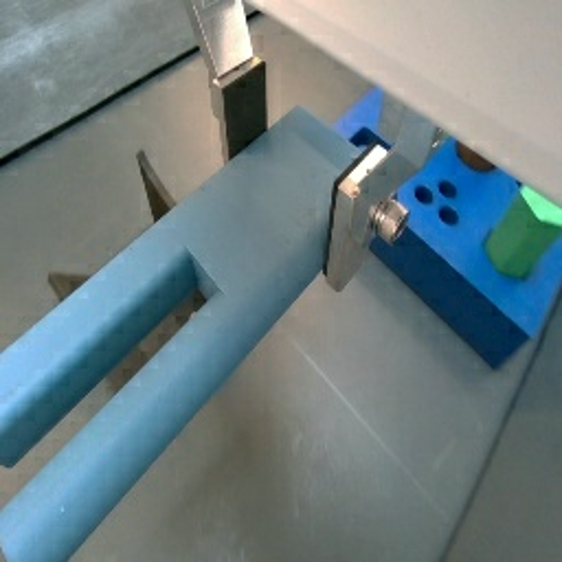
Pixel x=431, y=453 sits twenty-seven centimetres from the camera.
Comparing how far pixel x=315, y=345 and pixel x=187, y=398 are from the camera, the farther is pixel x=315, y=345.
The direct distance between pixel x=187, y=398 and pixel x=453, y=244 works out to twenty-seven centimetres.
